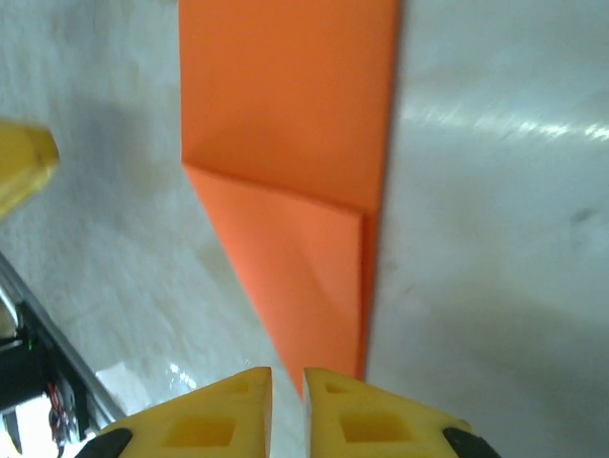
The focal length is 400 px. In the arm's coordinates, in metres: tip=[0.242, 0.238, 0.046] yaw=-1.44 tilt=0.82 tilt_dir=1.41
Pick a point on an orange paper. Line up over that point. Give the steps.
Orange paper: pixel (288, 69)
Spot straight below the gripper: (375, 334)
Error right in the image ≈ -0.033 m
Error up in the image ≈ 0.077 m
Image right, in the arm's axes = (cos(yaw), sin(yaw)) = (cos(-1.44), sin(-1.44)) = (0.130, -0.991)
Image up, in the arm's axes = (-sin(yaw), cos(yaw)) = (0.991, 0.130)
Move = error right × image right + error up × image up = -0.033 × (0.130, -0.991) + 0.077 × (0.991, 0.130) = (0.072, 0.043) m
New position = tip + move = (0.242, 0.238) + (0.072, 0.043) = (0.314, 0.281) m
Distance to move = √(0.072² + 0.043²) = 0.084 m
Lined up before moving (within 0.02 m)? 0.084 ≥ 0.02, so no
